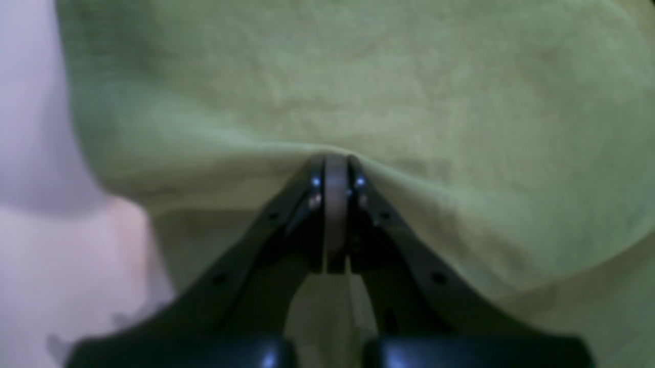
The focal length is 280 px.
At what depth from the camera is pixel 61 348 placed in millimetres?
112

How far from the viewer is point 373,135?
132 mm

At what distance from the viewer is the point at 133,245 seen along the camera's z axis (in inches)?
4.53

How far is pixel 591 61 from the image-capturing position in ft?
0.468

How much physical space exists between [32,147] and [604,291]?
272mm

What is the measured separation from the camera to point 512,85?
0.462 ft

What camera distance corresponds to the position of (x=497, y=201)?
0.137 meters

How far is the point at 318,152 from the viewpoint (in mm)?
126

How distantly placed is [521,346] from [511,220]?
0.116 metres

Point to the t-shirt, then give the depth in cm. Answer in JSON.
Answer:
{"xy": [358, 92], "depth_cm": 13.2}

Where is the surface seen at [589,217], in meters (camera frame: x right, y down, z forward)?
(0.133, 0.016, 0.142)

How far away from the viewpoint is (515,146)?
0.140 meters

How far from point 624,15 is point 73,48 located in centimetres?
27.4

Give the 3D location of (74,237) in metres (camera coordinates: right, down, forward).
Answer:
(-0.104, 0.020, 0.110)

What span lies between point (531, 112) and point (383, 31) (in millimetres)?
86
